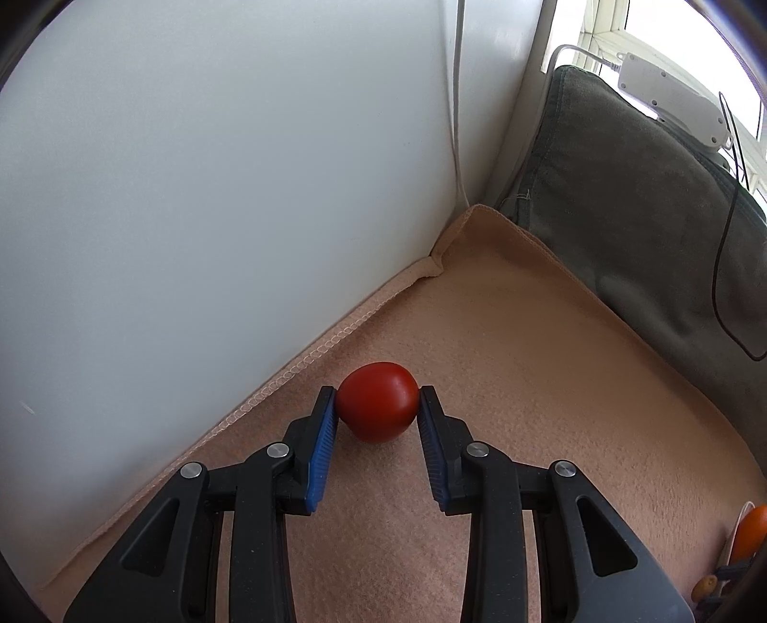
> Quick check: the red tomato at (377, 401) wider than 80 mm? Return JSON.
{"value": false}
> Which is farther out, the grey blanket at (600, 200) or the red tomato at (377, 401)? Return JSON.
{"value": "grey blanket"}
